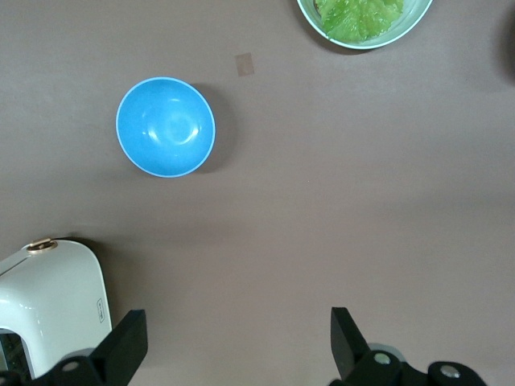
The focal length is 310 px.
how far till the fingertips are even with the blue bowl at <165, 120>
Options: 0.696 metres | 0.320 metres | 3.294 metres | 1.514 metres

0.320 metres

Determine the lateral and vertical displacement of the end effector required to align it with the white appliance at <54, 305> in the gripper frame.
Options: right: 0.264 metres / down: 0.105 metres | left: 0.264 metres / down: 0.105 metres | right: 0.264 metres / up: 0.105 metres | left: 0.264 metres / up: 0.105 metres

left: 0.264 metres / down: 0.105 metres

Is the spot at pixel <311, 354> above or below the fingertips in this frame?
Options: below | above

below

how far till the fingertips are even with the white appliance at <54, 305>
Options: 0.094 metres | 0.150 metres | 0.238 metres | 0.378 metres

0.238 metres

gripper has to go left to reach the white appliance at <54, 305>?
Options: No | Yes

Yes

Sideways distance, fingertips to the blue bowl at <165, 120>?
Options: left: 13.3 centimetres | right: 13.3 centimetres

left: 13.3 centimetres

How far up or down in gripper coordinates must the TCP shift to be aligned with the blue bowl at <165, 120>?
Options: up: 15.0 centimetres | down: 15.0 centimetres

up: 15.0 centimetres

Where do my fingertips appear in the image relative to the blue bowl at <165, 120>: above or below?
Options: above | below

below

